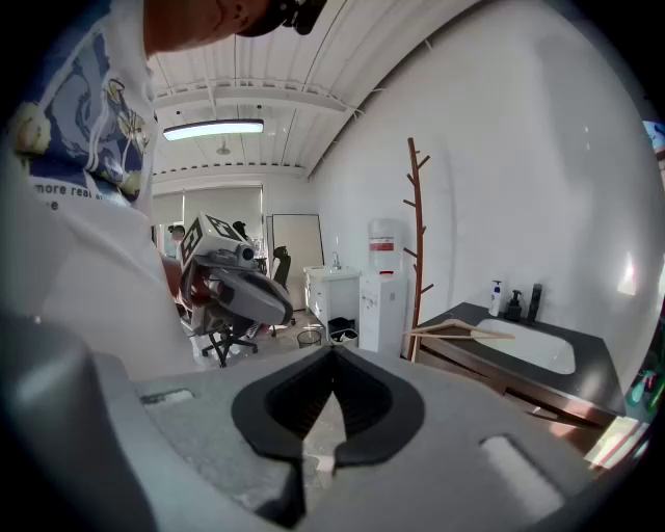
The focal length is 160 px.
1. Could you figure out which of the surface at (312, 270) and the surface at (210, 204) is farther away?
the surface at (210, 204)
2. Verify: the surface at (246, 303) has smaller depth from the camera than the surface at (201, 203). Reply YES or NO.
YES
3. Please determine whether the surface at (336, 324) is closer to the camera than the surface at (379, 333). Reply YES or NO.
NO
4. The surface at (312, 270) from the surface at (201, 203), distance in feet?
9.5 feet
